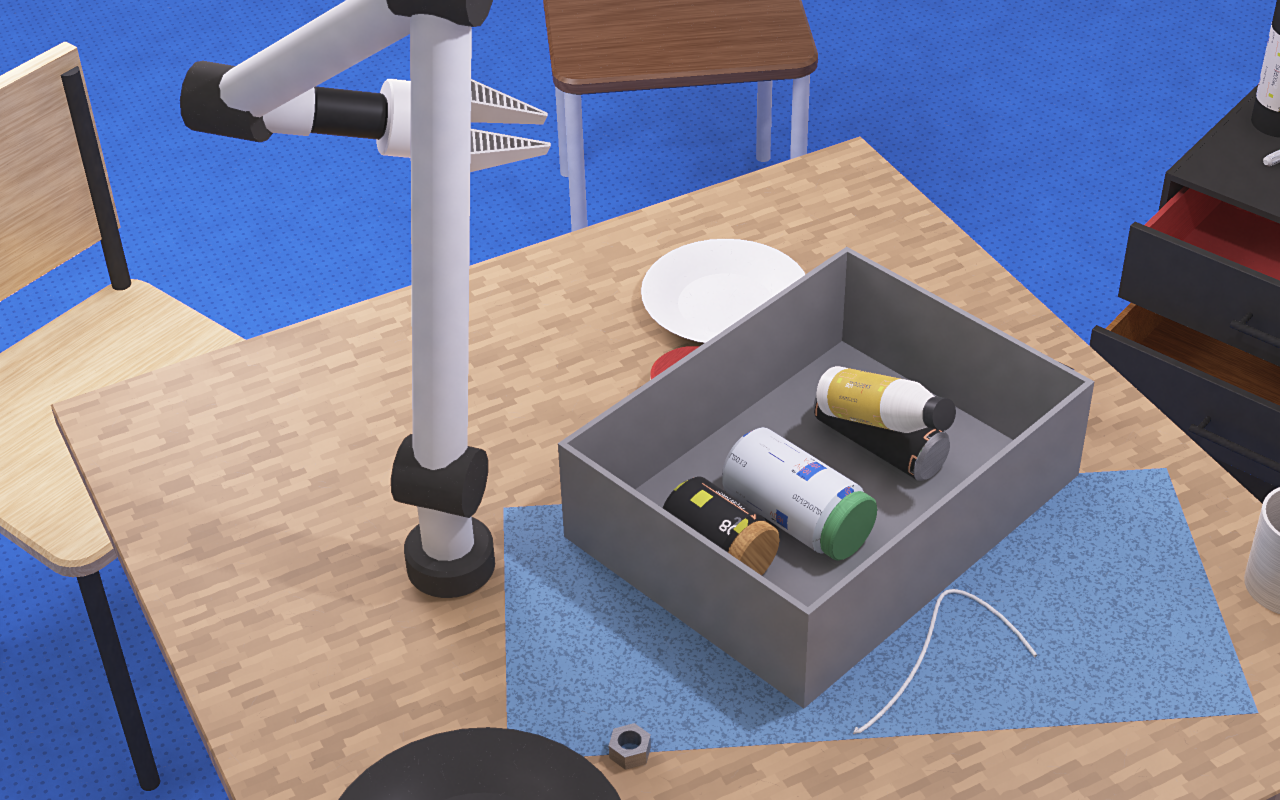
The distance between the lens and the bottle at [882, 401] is 1.84 m.
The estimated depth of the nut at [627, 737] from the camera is 1.69 m.
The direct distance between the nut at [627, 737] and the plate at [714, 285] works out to 0.62 m.
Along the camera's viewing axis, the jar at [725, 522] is 1.80 m out.
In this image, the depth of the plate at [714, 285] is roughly 2.16 m.
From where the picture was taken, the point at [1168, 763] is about 1.67 m away.
